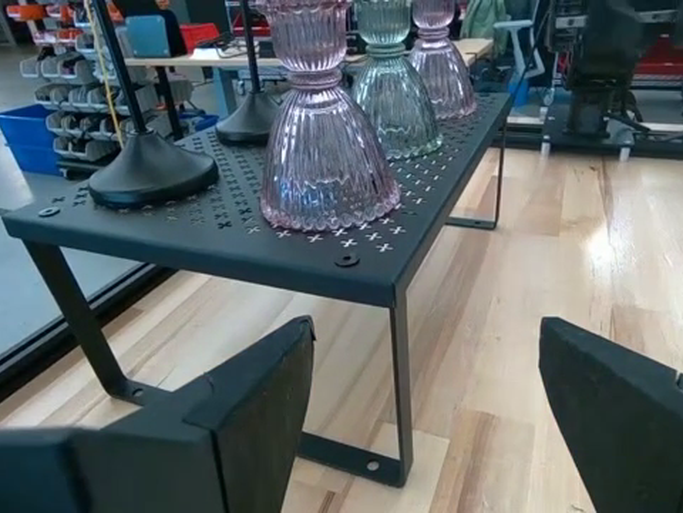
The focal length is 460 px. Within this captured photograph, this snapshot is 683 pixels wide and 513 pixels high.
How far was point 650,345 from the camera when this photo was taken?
0.302 metres

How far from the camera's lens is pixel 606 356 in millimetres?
78

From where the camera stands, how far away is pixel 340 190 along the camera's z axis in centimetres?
19.7

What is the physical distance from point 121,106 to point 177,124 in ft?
1.144

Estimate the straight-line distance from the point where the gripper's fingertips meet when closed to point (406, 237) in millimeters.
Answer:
89

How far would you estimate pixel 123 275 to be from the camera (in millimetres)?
423

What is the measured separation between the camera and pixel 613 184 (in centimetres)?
53.5

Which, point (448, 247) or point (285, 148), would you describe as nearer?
point (285, 148)

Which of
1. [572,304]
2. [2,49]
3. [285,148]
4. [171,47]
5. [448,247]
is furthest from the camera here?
[2,49]

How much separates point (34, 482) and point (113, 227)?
0.696 ft

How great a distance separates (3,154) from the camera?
3781 mm

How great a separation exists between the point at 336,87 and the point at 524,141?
555mm

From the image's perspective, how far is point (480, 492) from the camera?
0.229 m

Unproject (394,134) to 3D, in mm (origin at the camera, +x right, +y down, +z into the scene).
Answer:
(32, -72, 273)

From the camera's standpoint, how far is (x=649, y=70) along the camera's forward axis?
3.343 metres

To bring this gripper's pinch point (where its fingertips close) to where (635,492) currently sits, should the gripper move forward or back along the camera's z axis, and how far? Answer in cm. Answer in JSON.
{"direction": "back", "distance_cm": 4.0}

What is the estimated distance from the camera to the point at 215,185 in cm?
26.6

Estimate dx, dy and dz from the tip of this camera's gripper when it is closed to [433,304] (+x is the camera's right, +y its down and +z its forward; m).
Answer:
(0.054, 0.019, 0.261)

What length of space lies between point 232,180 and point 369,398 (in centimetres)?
15.7

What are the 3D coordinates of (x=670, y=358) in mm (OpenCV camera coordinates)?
(224, 69, 290)

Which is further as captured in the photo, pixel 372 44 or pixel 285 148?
pixel 372 44

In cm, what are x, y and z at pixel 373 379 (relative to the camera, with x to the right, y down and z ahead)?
(2.2, 8.2, 30.6)

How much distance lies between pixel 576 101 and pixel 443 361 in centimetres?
49.4

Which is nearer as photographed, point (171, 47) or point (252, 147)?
point (252, 147)

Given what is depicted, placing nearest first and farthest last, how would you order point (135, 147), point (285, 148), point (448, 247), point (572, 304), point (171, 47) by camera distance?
point (285, 148) < point (135, 147) < point (572, 304) < point (448, 247) < point (171, 47)

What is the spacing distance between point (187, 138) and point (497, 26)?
122.90 inches

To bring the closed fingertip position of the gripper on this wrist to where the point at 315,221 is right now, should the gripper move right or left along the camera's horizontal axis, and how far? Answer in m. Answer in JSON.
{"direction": "left", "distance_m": 0.032}
